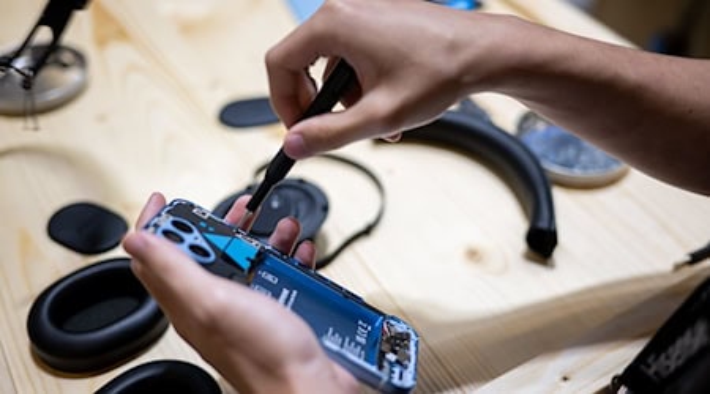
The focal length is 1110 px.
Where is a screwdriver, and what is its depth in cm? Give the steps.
Position in the image: (314, 109)
Endpoints: (239, 227), (347, 63)
Span in pixels = sqrt((347 - 239)^2 + (227 - 63)^2) = 196 px
Real span ≈ 12.5 cm
Distance = focal length * real span / span in pixels = 1110 * 12.5 / 196 = 70.8 cm
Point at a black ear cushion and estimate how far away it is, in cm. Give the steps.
Position in the image: (93, 319)
Endpoints: (30, 339), (153, 300)
Span in pixels = sqrt((153 - 30)^2 + (339 - 300)^2) = 129 px
Real span ≈ 8.5 cm
Distance = focal length * real span / span in pixels = 1110 * 8.5 / 129 = 73.1 cm
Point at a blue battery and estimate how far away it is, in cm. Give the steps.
Position in the image: (322, 306)
Endpoints: (259, 263), (379, 345)
Span in pixels = sqrt((379 - 259)^2 + (345 - 263)^2) = 145 px
Real span ≈ 8.7 cm
Distance = focal length * real span / span in pixels = 1110 * 8.7 / 145 = 66.6 cm
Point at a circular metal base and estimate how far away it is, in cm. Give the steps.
Position in the image: (568, 155)
Endpoints: (518, 126), (616, 180)
Span in pixels = sqrt((616 - 518)^2 + (180 - 126)^2) = 112 px
Real span ≈ 8.9 cm
Distance = focal length * real span / span in pixels = 1110 * 8.9 / 112 = 88.2 cm
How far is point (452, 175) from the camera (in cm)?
88.6
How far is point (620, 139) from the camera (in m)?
0.75
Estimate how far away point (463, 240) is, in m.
0.83
